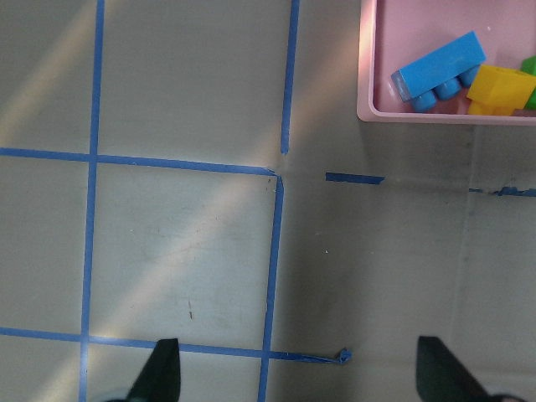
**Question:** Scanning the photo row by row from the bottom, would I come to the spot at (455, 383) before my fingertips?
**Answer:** yes

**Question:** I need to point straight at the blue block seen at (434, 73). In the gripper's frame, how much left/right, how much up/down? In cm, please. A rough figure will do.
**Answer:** right by 18 / up by 18

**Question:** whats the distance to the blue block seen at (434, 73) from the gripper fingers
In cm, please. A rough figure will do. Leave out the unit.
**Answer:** 40

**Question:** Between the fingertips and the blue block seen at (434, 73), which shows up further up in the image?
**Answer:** the blue block seen at (434, 73)

